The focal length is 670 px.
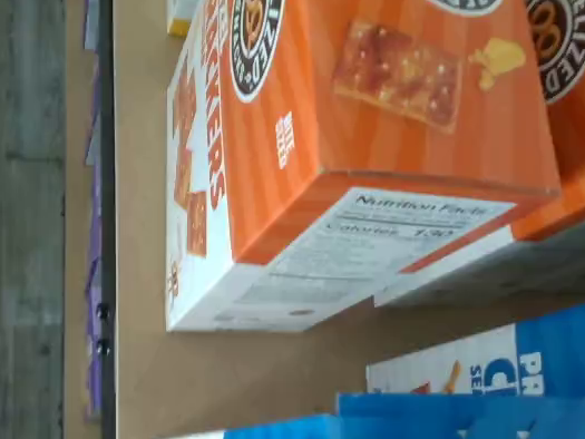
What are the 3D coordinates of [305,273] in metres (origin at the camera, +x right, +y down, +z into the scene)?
(0.005, 0.019, 0.238)

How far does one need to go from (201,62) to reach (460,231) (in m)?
0.14

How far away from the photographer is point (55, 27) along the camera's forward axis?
1169 mm

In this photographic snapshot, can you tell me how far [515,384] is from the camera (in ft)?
0.80

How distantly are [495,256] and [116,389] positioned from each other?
0.19m

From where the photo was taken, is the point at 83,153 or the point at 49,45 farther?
the point at 49,45

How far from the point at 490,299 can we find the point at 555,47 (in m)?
0.18

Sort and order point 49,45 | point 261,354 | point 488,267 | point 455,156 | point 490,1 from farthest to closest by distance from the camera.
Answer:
point 49,45, point 261,354, point 488,267, point 490,1, point 455,156

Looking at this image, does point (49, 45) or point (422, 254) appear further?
point (49, 45)

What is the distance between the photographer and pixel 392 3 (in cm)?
17.6

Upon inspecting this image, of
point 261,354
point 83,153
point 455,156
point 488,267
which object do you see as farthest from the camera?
point 83,153

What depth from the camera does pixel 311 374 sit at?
1.170ft

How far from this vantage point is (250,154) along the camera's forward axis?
0.21 metres

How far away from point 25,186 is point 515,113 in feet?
3.27

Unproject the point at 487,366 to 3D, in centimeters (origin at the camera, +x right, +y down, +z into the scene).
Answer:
(7.7, 5.8, 26.2)

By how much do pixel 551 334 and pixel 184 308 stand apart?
154 millimetres

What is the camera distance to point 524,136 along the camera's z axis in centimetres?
17.6

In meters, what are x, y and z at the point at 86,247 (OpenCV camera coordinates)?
(-0.298, 0.041, 0.992)

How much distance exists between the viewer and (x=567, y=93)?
240mm

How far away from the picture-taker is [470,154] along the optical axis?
0.548 ft

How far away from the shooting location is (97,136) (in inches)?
36.92

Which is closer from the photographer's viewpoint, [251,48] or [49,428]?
[251,48]

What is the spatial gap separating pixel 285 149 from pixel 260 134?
2.4cm
